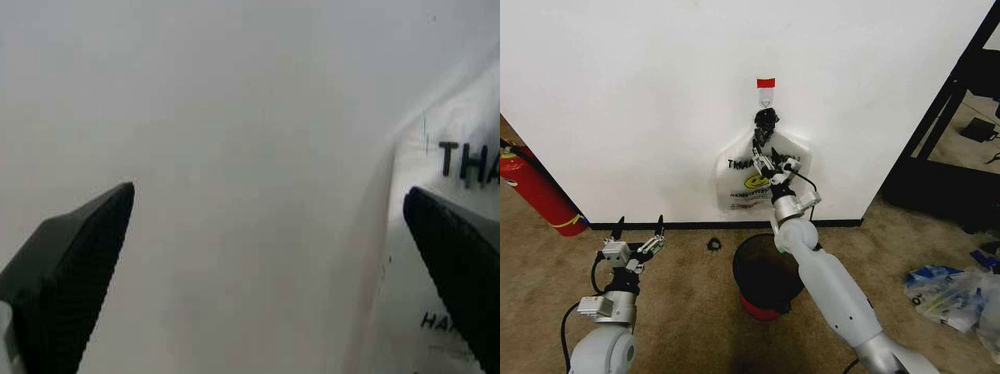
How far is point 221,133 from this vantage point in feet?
1.30

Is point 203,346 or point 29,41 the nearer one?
point 29,41

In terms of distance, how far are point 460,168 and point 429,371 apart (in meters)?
0.18

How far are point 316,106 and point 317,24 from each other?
67mm

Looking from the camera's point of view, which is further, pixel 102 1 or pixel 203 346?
pixel 203 346

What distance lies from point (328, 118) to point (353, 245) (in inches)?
4.89

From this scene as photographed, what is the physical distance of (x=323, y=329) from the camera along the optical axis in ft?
1.48

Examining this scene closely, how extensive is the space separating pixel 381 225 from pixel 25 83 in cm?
43.1

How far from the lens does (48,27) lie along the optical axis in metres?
0.36

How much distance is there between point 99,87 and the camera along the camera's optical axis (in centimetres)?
37.9

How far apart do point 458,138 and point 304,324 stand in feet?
0.79

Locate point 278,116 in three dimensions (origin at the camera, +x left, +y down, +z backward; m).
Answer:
(-0.033, -0.060, -0.397)

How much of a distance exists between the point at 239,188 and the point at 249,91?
0.09m

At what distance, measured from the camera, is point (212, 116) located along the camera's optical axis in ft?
1.29

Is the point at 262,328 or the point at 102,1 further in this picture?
the point at 262,328

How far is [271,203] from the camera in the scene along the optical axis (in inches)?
16.34

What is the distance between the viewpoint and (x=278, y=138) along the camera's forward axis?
40.1 cm

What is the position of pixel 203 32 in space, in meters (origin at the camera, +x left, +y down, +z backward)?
(0.050, -0.127, -0.375)

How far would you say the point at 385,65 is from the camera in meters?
0.39

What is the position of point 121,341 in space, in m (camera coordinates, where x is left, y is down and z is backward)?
(0.168, 0.151, -0.440)

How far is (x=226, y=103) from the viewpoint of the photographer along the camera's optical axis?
39.1 cm
